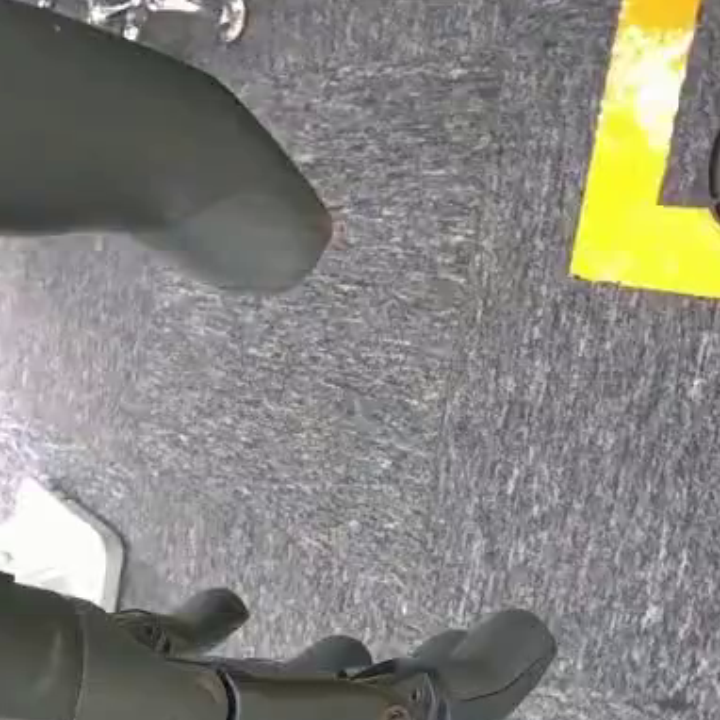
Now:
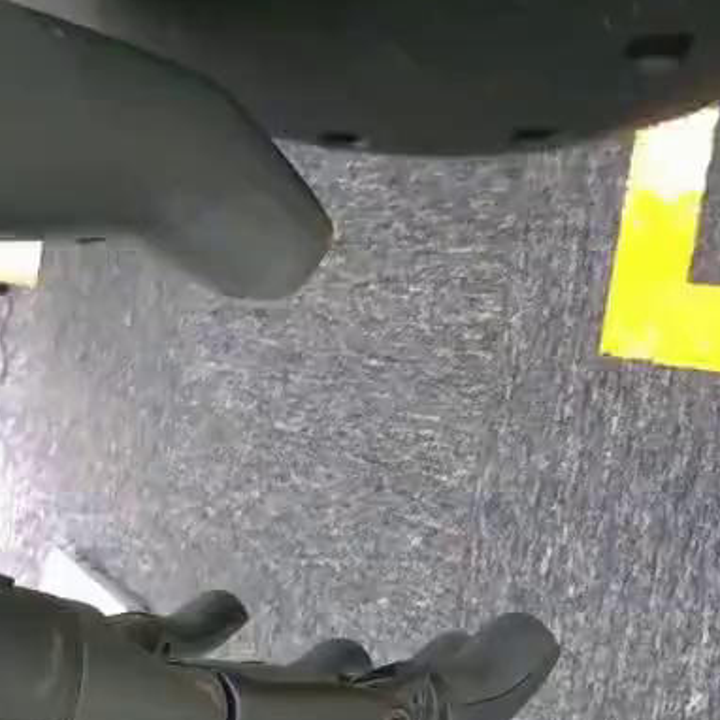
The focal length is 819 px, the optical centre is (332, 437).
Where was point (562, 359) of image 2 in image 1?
[532, 281]
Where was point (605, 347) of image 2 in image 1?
[575, 270]
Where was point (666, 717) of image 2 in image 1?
[622, 629]
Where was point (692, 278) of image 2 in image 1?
[662, 200]
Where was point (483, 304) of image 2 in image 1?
[456, 227]
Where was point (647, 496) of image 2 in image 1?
[611, 417]
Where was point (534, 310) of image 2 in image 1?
[506, 232]
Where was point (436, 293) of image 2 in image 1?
[409, 216]
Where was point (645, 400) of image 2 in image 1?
[613, 322]
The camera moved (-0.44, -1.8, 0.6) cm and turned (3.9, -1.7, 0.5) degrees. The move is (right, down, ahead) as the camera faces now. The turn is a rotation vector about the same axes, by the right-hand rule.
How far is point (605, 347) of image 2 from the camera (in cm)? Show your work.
In image 1: (575, 270)
Lens distortion: small
Corrected for the turn = (575, 270) rotated by (-3.9, 1.7, -0.5) degrees = (597, 324)
Parallax in y = 324 - 347 = -23 px
Pixels from centre = 324 - 437 = -113 px
Depth = (focal length * move down - pixels from centre * move ahead) / parallax = (819 * (-1.8) - (-113) * 0.6) / (-23) = (-1474.2 - (-67.8)) / (-23) = -1406.4 / (-23) = 61.1 cm
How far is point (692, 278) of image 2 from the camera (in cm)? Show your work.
In image 1: (662, 200)
Lens distortion: small
Corrected for the turn = (662, 200) rotated by (-3.9, 1.7, -0.5) degrees = (683, 254)
Parallax in y = 254 - 278 = -24 px
Pixels from centre = 254 - 437 = -183 px
Depth = (focal length * move down - pixels from centre * move ahead) / parallax = (819 * (-1.8) - (-183) * 0.6) / (-24) = (-1474.2 - (-109.8)) / (-24) = -1364.4 / (-24) = 56.9 cm
